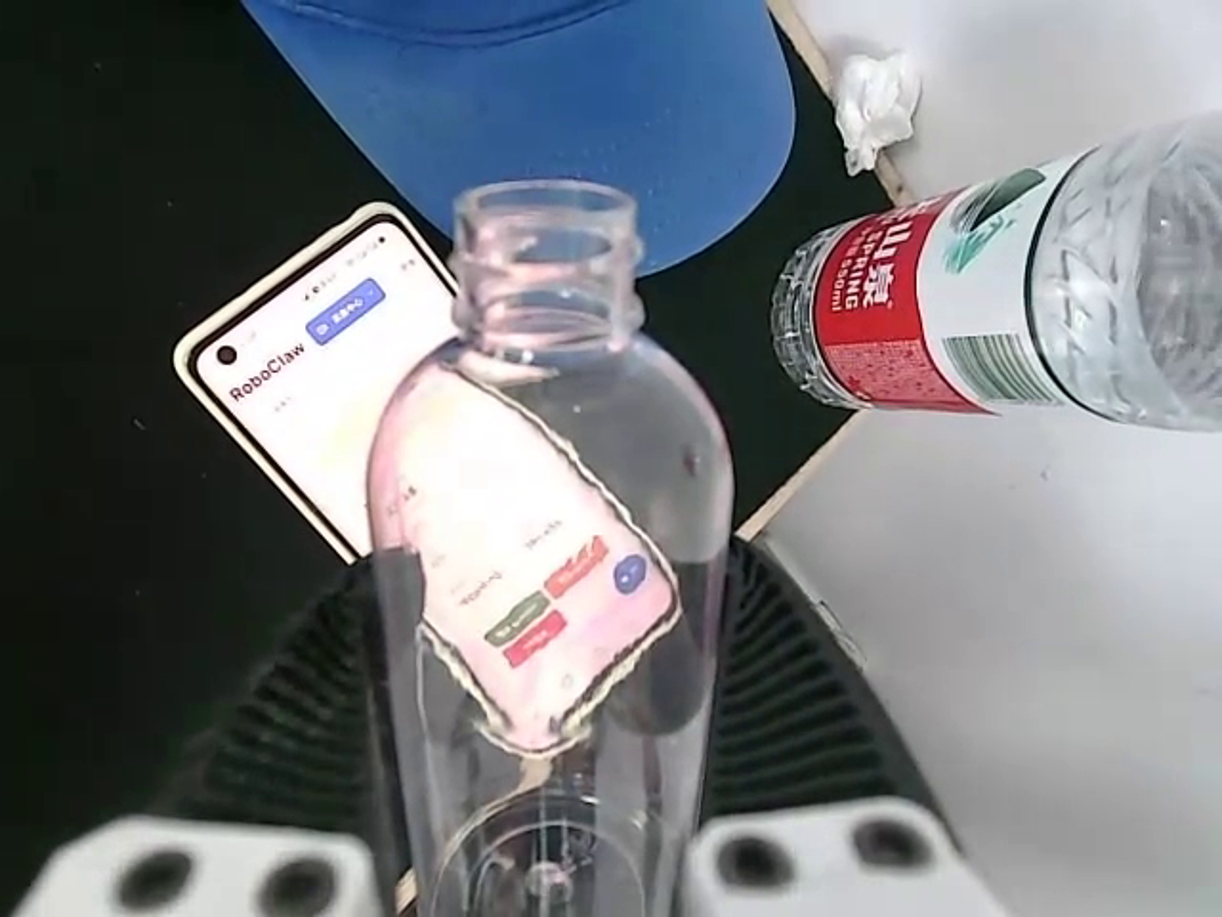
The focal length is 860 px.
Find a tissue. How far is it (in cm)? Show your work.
Position in the image: (875, 90)
Edges: (837, 116), (912, 112)
Apparent size = √((912 - 837)² + (116 - 112)²) = 75 px
Actual size ≈ 2.4 cm
Distance from the camera = focal length × actual size / apparent size = 860 × 2.4 / 75 = 27.5 cm
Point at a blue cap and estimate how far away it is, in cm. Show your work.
Position in the image: (659, 100)
Edges: (350, 136), (791, 136)
Apparent size = 791 - 350 = 441 px
Actual size ≈ 13.1 cm
Distance from the camera = focal length × actual size / apparent size = 860 × 13.1 / 441 = 25.5 cm
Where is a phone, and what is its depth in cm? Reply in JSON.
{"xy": [298, 363], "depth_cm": 24.5}
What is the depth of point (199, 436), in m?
0.241
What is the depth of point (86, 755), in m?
0.240
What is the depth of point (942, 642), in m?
0.405
